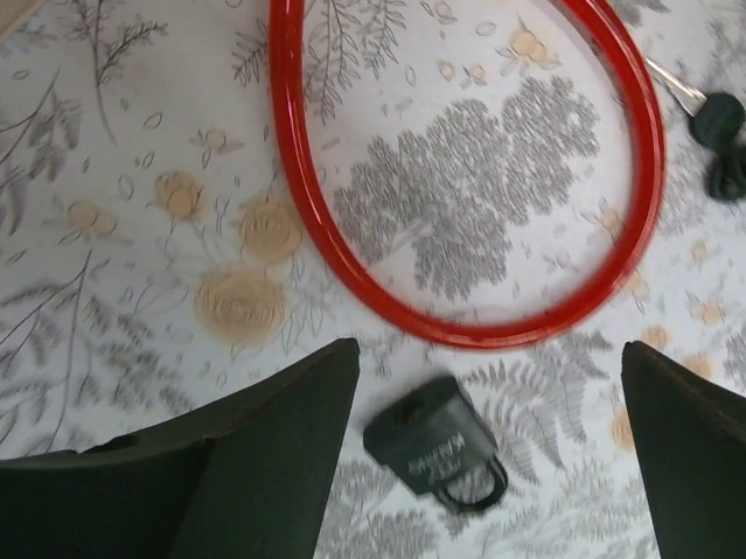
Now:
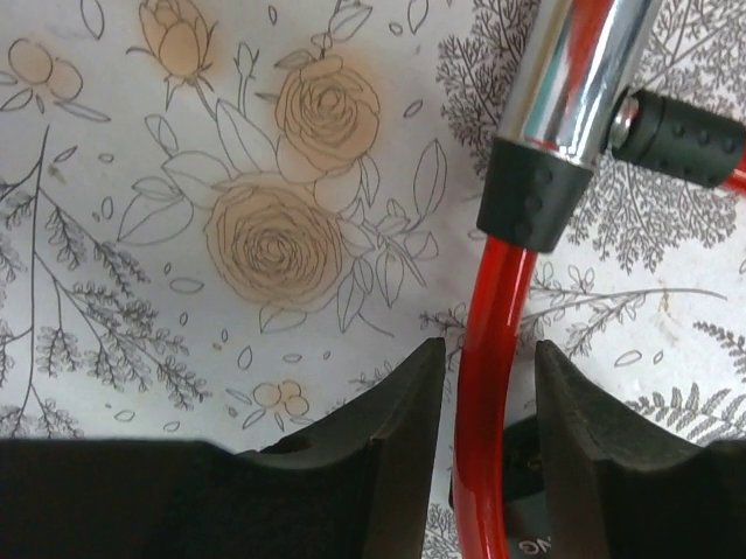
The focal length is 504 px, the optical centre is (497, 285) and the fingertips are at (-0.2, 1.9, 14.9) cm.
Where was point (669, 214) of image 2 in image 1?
[471, 269]
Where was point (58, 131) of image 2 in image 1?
[98, 252]
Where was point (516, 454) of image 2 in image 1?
[400, 416]
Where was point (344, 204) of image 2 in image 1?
[284, 279]
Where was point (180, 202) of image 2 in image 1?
[177, 287]
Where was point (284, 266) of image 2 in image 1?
[247, 319]
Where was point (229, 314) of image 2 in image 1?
[210, 352]
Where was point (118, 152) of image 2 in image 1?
[137, 261]
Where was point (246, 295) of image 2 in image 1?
[223, 338]
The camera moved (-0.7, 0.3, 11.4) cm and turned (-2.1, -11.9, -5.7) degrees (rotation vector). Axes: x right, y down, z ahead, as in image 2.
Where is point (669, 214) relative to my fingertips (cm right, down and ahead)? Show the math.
In image 1: (471, 269)
Lens distortion: small
Without the rotation = (471, 269) rotated by (2.1, 11.9, 5.7) degrees = (579, 253)
Parallax in x = 579 - 669 = -90 px
Pixels from centre = 579 - 497 = 82 px
Depth = (focal length · move right - pixels from centre · move ahead) / parallax = (504 · (-0.7) - 82 · 11.4) / (-90) = (-352.8 - 934.8) / (-90) = -1287.6 / (-90) = 14.3 cm
Right of the camera = (x - centre x) · depth / focal length = (669 - 497) · 14.3 / 504 = 4.9 cm
Down from the camera = (y - centre y) · depth / focal length = (214 - 285) · 14.3 / 504 = -2.0 cm
From the fingertips = (right, down, depth) - fingertips = (4.9, -2.0, 14.3) - (-0.2, 1.9, 14.9) = (5.1, -3.9, -0.6) cm
Between the fingers? no
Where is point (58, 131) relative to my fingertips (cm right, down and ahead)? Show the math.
In image 1: (98, 252)
Lens distortion: small
Without the rotation = (98, 252) rotated by (2.1, 11.9, 5.7) degrees = (250, 209)
Parallax in x = 250 - 58 = 192 px
Pixels from centre = 250 - 497 = -247 px
Depth = (focal length · move right - pixels from centre · move ahead) / parallax = (504 · (-0.7) - (-247) · 11.4) / 192 = (-352.8 - (-2815.8)) / 192 = 2463 / 192 = 12.8 cm
Right of the camera ≈ -11.3 cm
Down from the camera ≈ -4.0 cm
From the fingertips = (right, down, depth) - fingertips = (-11.3, -4.0, 12.8) - (-0.2, 1.9, 14.9) = (-11.1, -5.9, -2.1) cm
Between the fingers? no
